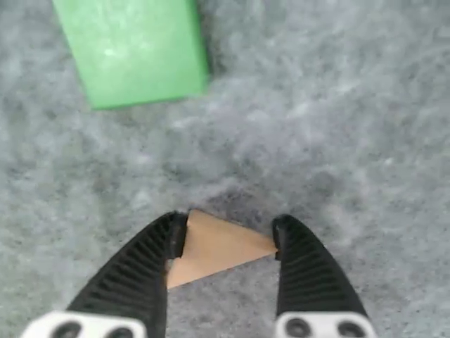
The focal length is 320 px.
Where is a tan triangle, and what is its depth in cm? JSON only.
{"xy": [215, 248], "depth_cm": 11.2}
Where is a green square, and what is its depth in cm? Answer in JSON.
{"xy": [131, 48], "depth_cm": 8.5}
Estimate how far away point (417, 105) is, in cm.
10.4
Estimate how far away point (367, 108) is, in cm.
10.4
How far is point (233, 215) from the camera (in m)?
0.119
